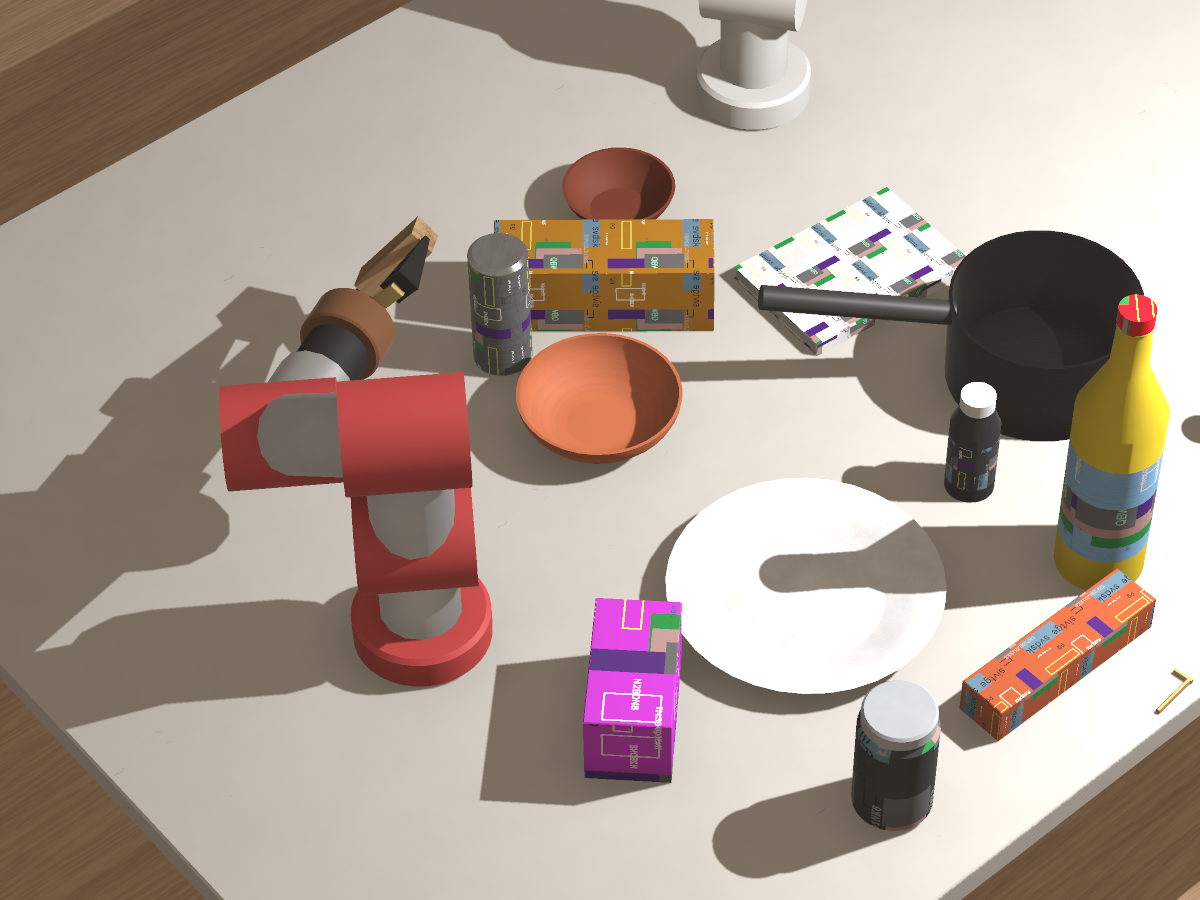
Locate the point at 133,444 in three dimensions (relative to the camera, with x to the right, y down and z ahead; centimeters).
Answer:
(-41.0, -0.5, 281.1)

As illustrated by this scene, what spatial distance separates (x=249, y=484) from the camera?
8.642ft

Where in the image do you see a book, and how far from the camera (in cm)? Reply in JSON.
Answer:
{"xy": [854, 261], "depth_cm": 293.0}

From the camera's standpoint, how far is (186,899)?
333.8 centimetres

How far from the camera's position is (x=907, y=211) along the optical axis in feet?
9.754

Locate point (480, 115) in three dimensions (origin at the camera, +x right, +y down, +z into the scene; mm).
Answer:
(-115, -323, 3093)

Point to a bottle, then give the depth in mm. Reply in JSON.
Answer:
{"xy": [973, 444], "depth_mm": 2697}

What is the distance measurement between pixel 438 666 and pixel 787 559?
318mm

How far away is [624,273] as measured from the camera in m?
2.840

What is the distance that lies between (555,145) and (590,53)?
0.137m

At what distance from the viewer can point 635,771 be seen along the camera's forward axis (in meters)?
2.549

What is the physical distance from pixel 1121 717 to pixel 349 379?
697 millimetres

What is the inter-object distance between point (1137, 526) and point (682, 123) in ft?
2.269

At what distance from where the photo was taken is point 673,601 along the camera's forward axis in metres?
2.656

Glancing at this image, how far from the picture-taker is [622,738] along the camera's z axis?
2.518 m

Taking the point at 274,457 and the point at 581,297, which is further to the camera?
the point at 581,297

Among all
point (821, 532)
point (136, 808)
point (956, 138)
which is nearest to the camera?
point (136, 808)

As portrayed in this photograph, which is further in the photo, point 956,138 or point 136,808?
point 956,138

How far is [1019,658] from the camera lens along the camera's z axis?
258.9 centimetres
